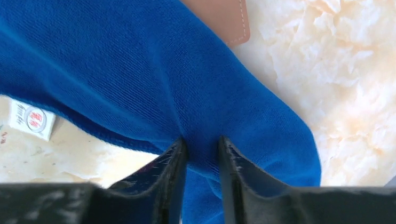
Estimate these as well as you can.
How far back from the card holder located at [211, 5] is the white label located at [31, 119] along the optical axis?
2.8 cm
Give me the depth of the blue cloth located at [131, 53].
12.9 cm
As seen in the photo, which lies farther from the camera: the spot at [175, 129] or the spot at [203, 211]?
The spot at [203, 211]
